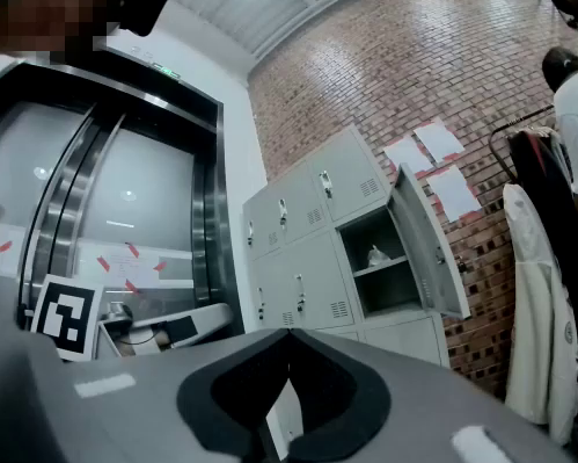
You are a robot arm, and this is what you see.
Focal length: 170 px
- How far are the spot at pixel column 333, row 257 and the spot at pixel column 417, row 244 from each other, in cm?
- approximately 35.6 cm
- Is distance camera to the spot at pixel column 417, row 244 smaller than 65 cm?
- yes
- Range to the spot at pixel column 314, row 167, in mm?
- approximately 908 mm
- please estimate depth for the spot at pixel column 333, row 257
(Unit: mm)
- approximately 749 mm
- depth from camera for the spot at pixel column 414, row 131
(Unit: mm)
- approximately 937 mm
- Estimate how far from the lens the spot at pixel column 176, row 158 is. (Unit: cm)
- approximately 128.8 cm
